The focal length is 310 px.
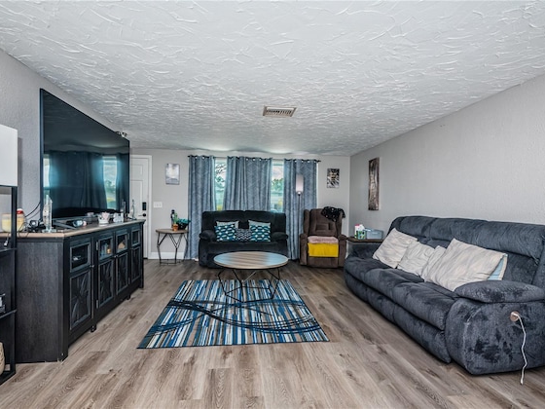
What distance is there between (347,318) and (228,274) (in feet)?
8.17

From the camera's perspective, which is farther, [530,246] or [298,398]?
[530,246]

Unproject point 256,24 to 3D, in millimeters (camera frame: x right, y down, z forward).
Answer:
(-100, -1118, 1902)

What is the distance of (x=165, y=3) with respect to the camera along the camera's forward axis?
67.1 inches

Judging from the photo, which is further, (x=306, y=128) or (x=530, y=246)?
(x=306, y=128)

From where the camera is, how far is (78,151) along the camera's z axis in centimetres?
302

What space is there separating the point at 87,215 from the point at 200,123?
1876 mm

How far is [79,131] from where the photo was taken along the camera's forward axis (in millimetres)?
3009

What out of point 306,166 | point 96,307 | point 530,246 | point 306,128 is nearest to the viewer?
point 530,246

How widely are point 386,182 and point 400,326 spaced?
9.46 feet

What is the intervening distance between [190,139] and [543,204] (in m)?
4.75

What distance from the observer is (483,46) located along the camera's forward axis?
212 centimetres

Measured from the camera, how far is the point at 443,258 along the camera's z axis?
2.99 meters

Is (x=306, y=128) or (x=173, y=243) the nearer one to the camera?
(x=306, y=128)

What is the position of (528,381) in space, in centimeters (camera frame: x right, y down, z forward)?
(179, 123, 214)

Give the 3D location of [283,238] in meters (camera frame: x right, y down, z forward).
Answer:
(0.21, 0.62, 5.66)

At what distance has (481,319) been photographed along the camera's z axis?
2.13m

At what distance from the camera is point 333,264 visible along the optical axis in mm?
5742

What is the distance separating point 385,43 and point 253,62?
38.4 inches

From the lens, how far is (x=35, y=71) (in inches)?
103

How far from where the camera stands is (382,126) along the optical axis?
4252 mm

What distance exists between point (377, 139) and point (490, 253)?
2.97m

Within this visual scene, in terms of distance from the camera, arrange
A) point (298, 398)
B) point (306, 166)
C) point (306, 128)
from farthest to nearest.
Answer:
1. point (306, 166)
2. point (306, 128)
3. point (298, 398)
